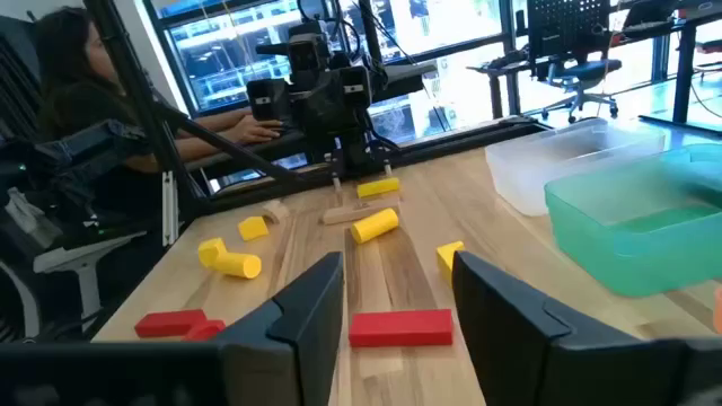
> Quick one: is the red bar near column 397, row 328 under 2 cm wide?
No.
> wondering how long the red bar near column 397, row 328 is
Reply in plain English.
I'd guess 8.9 cm.
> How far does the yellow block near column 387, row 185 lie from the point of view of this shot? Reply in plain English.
Depth: 64.1 cm.
